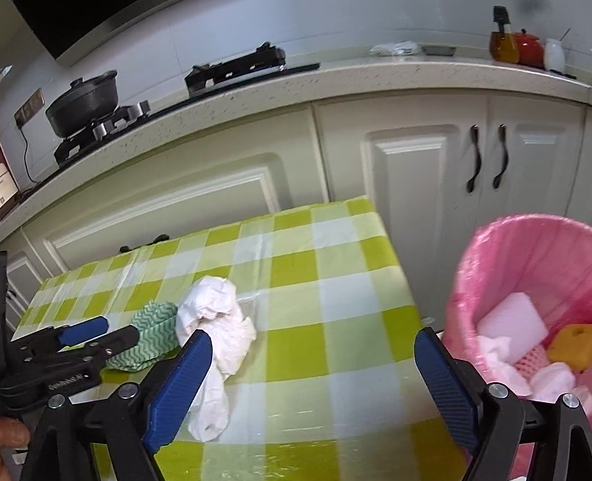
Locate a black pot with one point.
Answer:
[83,103]

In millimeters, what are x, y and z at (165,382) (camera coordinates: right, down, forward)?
(-43, 45, 76)

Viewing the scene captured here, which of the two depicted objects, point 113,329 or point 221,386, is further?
point 113,329

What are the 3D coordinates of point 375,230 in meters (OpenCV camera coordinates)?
(0.103, -0.013, 0.357)

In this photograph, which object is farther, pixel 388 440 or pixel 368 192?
pixel 368 192

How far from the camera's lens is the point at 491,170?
1.385 feet

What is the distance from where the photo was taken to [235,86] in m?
0.382

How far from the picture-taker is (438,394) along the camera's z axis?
0.080 metres

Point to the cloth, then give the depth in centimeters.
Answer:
(148, 337), 24.8 centimeters

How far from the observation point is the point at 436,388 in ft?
0.268

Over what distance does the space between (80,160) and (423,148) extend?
57.9cm

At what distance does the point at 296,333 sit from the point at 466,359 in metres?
0.164

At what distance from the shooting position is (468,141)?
15.46 inches

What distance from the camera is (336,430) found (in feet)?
0.583

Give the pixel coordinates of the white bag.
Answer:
(216, 337)

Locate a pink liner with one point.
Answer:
(559, 323)

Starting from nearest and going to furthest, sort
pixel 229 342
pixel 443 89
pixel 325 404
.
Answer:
pixel 325 404, pixel 229 342, pixel 443 89

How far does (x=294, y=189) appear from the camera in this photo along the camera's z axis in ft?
1.486

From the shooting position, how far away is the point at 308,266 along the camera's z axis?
0.332 meters

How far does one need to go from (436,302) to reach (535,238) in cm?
45.7

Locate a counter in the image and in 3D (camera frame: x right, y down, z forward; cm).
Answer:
(358, 80), at (7.8, -21.1, 32.2)

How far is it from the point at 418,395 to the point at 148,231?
507mm
